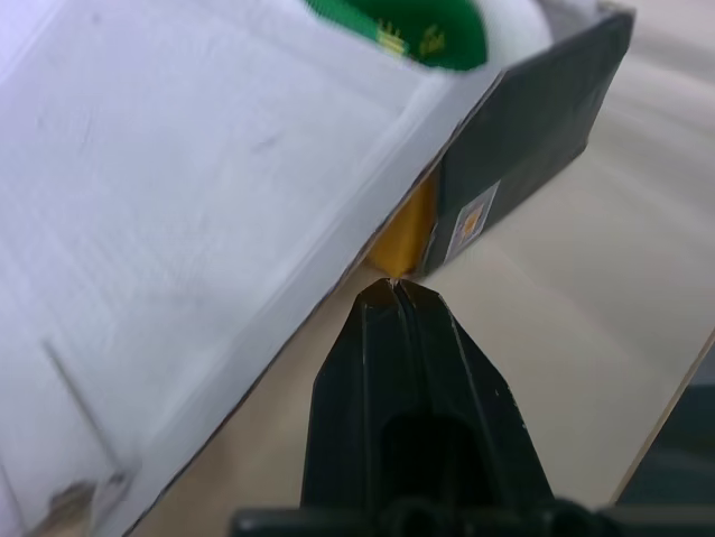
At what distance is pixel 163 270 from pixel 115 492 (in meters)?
0.05

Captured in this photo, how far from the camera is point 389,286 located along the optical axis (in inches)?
3.32

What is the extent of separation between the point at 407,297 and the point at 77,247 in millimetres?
104

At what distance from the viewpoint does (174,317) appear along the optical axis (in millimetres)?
106

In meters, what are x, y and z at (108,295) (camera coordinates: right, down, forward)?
(-0.065, 0.007, 0.114)

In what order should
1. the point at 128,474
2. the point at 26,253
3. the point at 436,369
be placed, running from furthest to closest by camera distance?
the point at 26,253
the point at 128,474
the point at 436,369

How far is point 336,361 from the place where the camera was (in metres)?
0.07

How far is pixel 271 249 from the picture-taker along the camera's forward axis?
0.343 feet

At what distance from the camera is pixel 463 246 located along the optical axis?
0.544ft

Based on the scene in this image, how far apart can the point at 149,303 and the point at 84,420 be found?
0.03m

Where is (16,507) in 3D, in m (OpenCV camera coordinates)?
(-0.074, 0.052, 0.094)

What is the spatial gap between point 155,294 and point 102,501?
4.6 centimetres

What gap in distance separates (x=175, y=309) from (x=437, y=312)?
0.07 m

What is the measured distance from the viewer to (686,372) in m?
0.14

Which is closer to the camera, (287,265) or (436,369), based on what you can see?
(436,369)

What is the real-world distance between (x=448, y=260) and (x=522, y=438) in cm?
10.5

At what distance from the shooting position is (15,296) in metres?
0.12

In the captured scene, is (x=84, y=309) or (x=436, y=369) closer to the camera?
(x=436, y=369)

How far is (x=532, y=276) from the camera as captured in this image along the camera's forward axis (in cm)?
16.3

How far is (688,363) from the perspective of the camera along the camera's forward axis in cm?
14.5

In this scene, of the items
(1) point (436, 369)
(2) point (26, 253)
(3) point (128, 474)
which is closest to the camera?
(1) point (436, 369)

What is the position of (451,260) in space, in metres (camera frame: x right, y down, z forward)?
(0.035, -0.003, 0.164)
